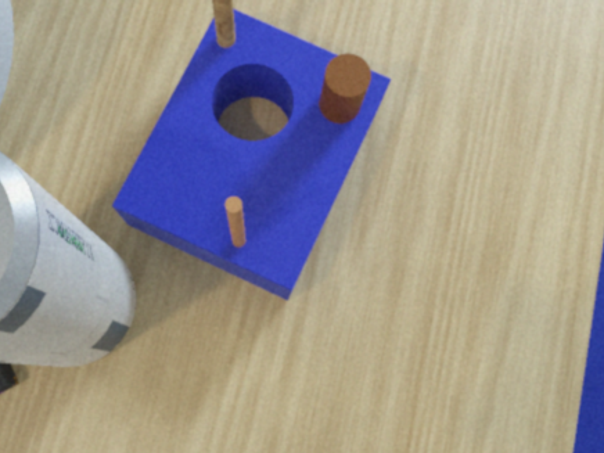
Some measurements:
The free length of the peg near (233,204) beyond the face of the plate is 0.05 meters.
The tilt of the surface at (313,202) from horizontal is 0 degrees.
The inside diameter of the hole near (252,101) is 0.03 meters.
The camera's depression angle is 77 degrees.
